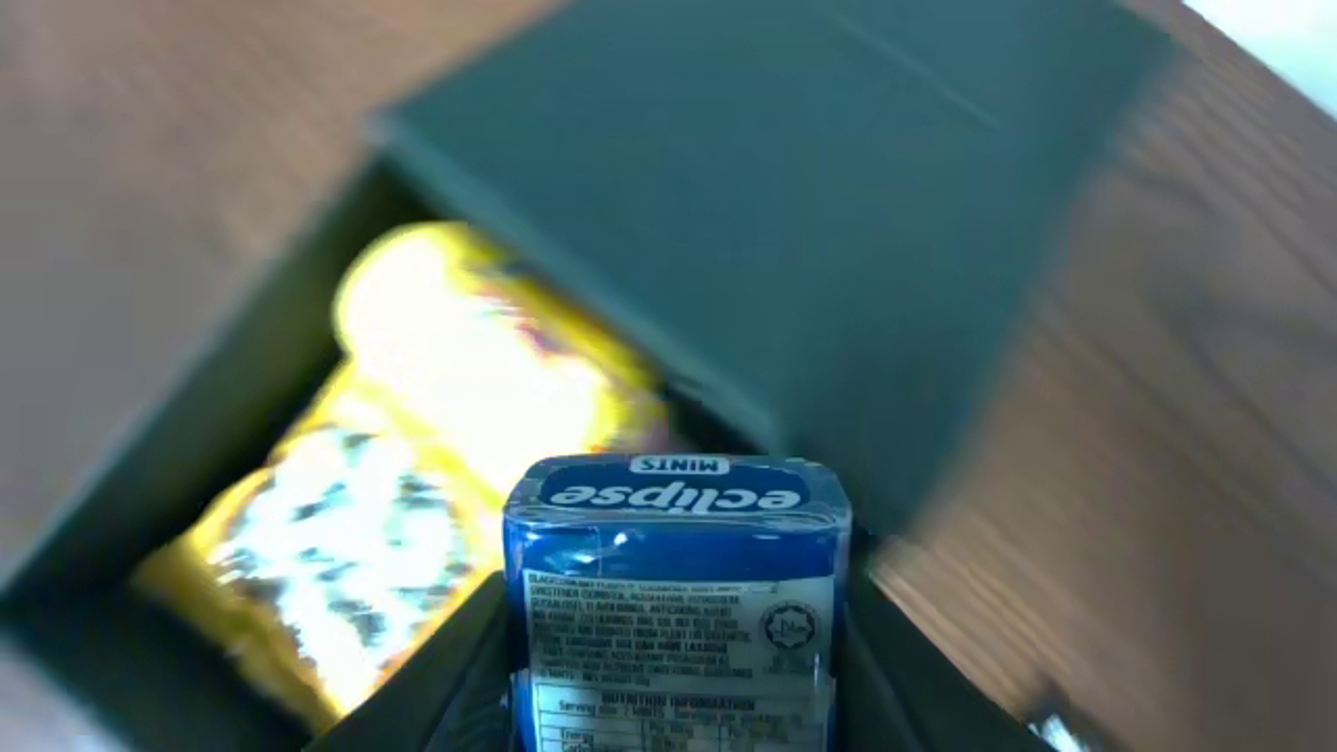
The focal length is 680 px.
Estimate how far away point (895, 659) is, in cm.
6.4
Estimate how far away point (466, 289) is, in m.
0.214
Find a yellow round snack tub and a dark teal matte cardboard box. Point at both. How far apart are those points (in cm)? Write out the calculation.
Yellow round snack tub: pixel (337, 554), depth ~ 23.6 cm
Dark teal matte cardboard box: pixel (778, 170), depth ~ 23.7 cm
Offset in the image plane ~ 20.5 cm
Depth offset = 23.7 - 23.6 = 0.1 cm
Straight-line distance = sqrt(offset in the image plane**2 + depth offset**2) = sqrt(20.5**2 + 0.1**2) = 20.5 cm
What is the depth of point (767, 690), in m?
0.072
